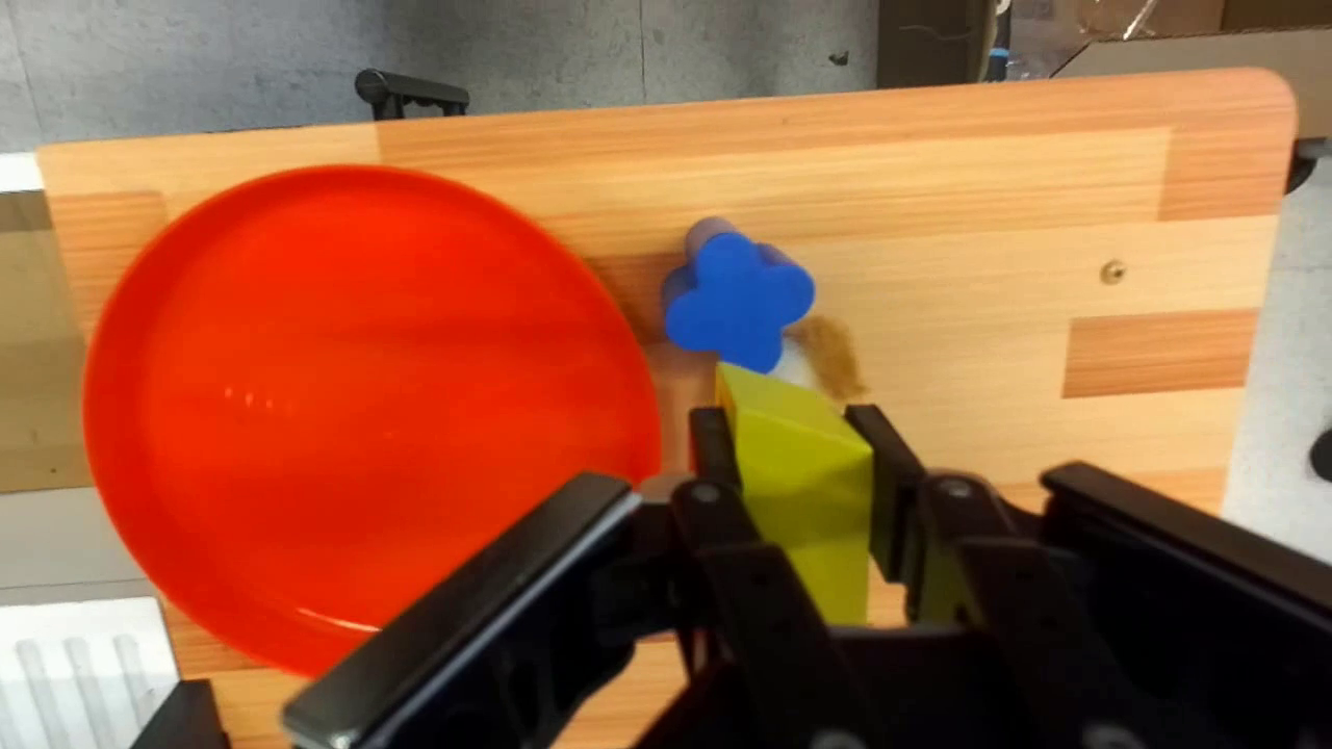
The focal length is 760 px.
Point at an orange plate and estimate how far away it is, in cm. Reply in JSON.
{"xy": [354, 415], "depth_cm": 26.2}
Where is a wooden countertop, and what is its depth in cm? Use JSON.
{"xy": [988, 207], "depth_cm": 25.6}
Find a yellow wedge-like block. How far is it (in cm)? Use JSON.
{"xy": [803, 498], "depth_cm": 14.9}
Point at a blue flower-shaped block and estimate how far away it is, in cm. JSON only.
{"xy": [739, 298], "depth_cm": 21.7}
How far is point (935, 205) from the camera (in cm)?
25.5
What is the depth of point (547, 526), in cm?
11.5
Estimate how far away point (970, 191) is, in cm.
25.4
